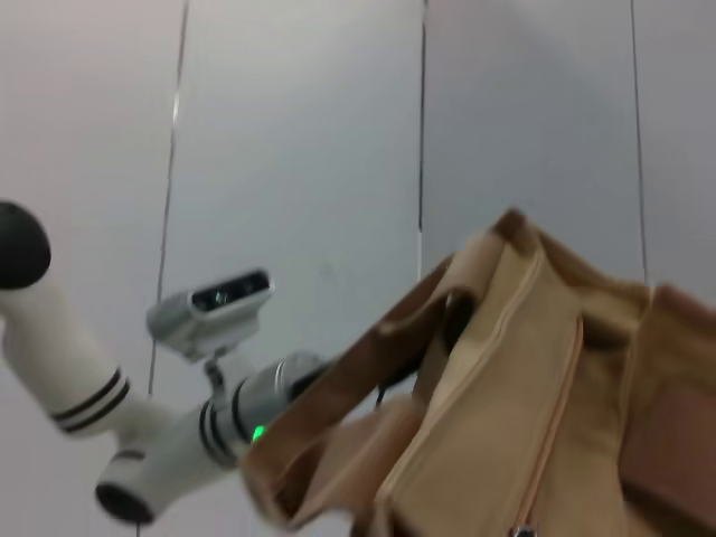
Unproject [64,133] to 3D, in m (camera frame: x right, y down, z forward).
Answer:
(-0.356, -0.161, 0.808)

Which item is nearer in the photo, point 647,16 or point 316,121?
point 647,16

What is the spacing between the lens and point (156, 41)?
2.880ft

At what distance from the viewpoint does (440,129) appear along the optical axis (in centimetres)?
105.6

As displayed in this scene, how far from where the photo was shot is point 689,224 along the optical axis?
2.317 feet

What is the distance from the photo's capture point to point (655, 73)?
762mm

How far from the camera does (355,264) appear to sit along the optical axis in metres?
0.99

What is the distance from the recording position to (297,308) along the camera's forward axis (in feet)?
3.06

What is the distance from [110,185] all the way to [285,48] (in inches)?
12.73

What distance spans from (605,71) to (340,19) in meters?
0.41

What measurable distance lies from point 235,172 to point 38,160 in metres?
0.24

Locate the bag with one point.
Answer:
[482, 449]

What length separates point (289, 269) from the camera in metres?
0.94

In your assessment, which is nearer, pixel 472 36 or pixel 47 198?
pixel 47 198

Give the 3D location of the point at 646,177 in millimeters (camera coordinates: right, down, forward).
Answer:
(310, -103, 754)

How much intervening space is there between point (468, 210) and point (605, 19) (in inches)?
11.88

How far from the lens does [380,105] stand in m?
1.04
